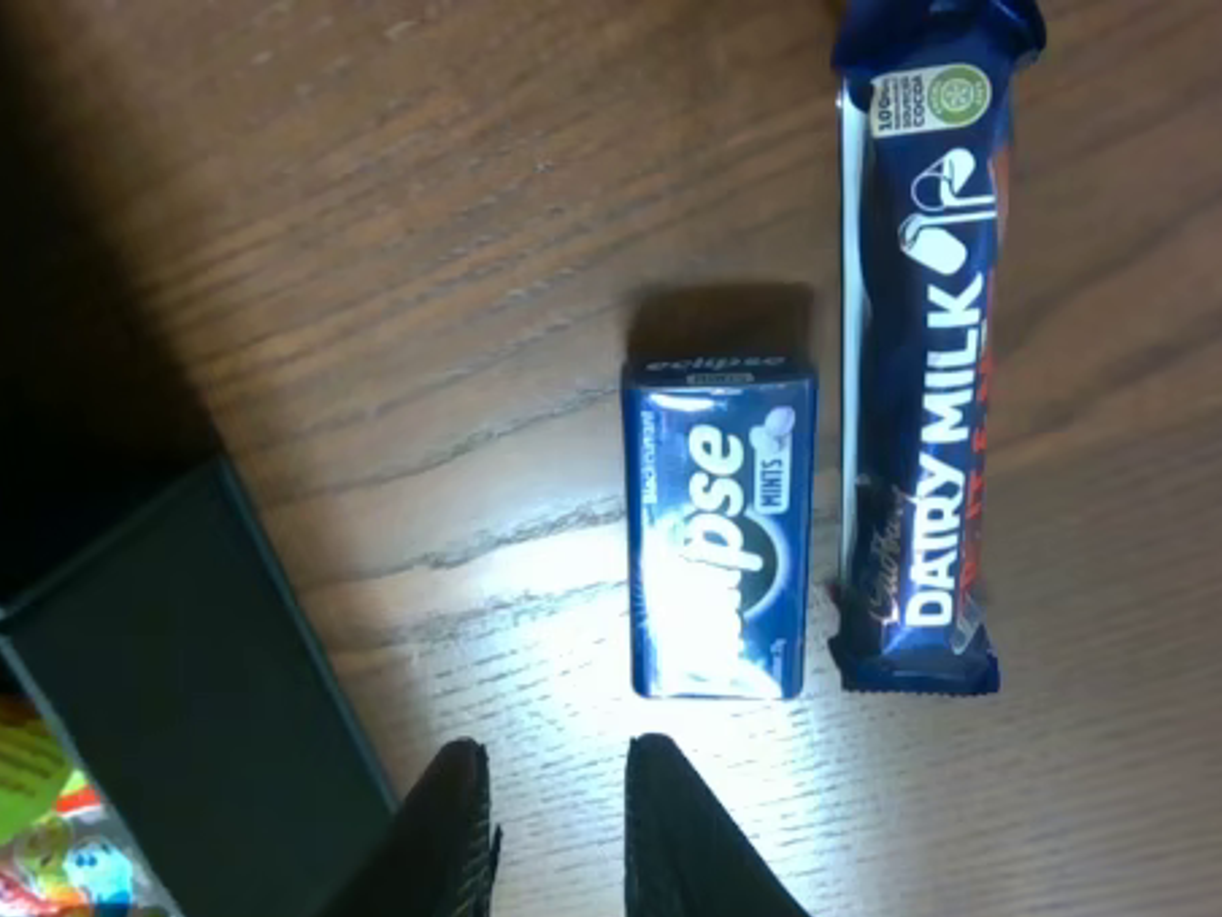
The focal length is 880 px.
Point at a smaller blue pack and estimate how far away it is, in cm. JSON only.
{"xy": [720, 409], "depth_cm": 17.4}
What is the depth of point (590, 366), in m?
0.196
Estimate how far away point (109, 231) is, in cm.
19.8
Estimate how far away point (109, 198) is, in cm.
19.5
